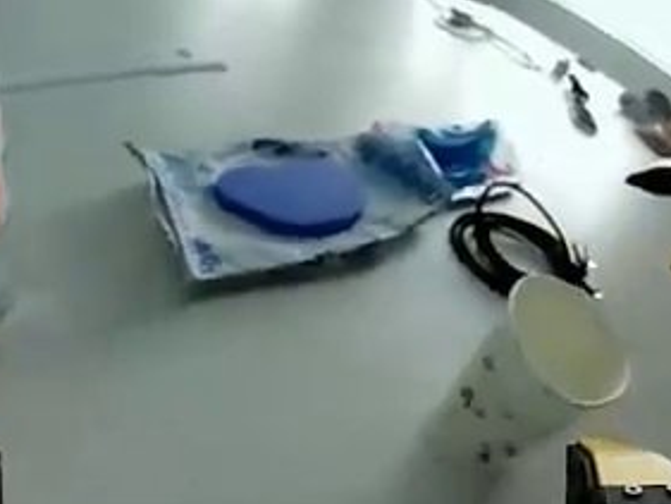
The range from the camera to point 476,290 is 337 mm.
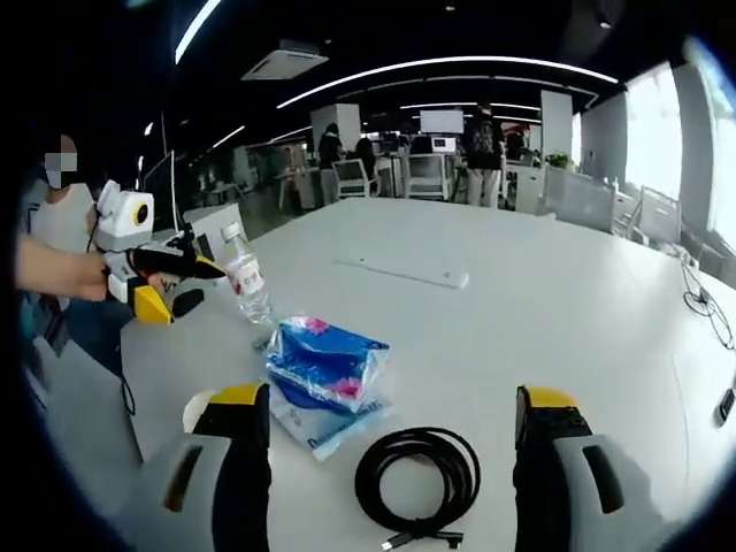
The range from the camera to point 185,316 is 406 mm.
